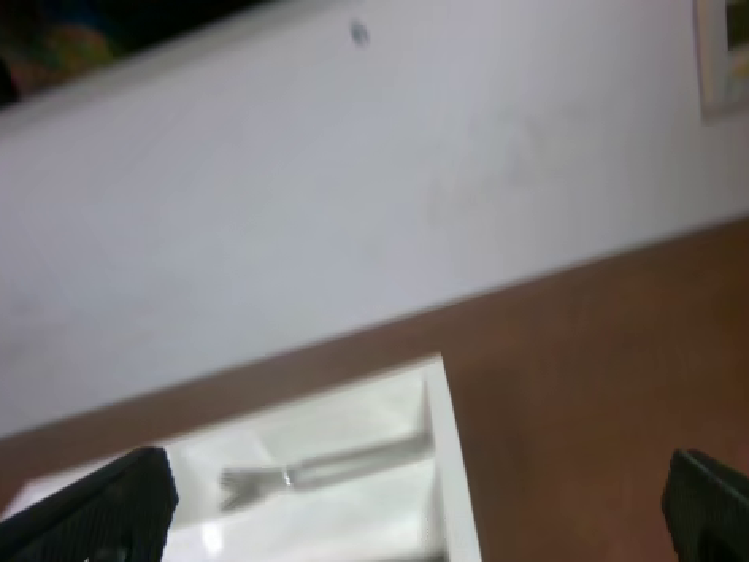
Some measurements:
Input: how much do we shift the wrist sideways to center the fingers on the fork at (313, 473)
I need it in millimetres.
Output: left: 90
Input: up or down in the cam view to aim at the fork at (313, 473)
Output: down
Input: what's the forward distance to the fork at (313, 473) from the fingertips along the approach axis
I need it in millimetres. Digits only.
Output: 272
